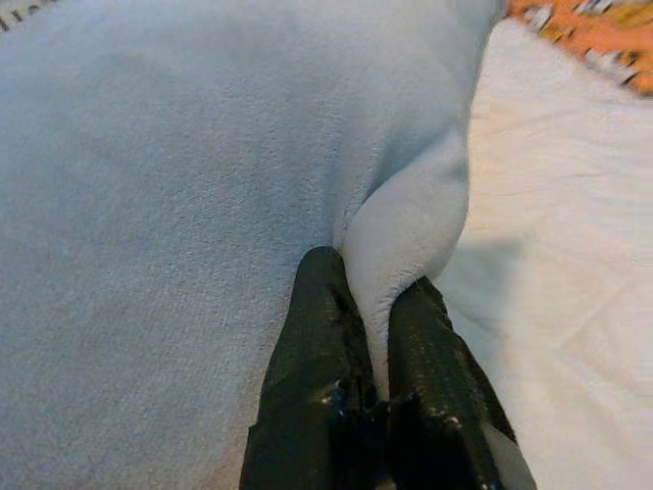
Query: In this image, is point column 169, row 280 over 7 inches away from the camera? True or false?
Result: false
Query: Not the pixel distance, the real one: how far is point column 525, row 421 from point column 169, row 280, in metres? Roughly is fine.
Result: 0.24 metres
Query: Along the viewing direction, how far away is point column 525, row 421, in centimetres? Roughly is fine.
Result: 25 centimetres
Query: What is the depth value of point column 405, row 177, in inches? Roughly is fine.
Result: 4 inches
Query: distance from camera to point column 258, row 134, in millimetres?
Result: 105 millimetres
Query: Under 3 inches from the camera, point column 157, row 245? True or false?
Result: false
